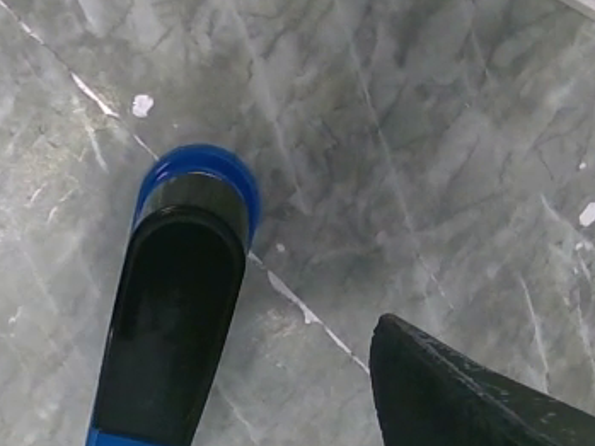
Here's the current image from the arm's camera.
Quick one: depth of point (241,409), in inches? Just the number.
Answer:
8.6
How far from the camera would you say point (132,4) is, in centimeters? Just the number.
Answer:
19.2
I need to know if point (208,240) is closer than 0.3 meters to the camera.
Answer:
yes
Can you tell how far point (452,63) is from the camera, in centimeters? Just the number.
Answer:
20.7
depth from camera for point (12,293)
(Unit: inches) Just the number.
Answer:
8.0
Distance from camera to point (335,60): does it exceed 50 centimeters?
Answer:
no
